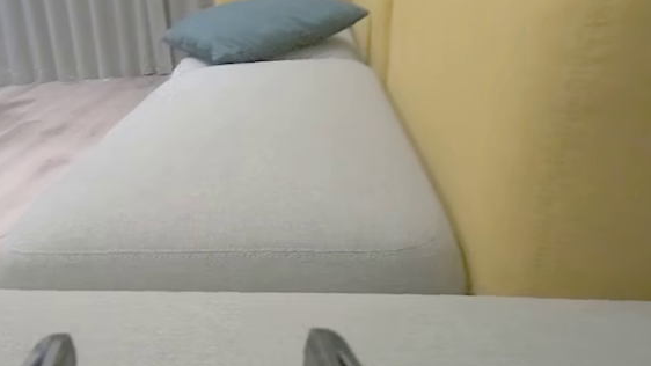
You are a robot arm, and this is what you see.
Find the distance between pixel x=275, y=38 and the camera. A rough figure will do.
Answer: around 169 centimeters
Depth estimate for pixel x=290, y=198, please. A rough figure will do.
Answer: around 69 centimeters
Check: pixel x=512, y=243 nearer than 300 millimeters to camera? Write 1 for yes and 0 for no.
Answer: 0
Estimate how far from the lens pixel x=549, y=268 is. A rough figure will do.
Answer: around 58 centimeters
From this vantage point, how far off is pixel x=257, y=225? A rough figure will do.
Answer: around 64 centimeters
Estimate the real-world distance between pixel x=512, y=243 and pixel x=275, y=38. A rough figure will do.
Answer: around 122 centimeters
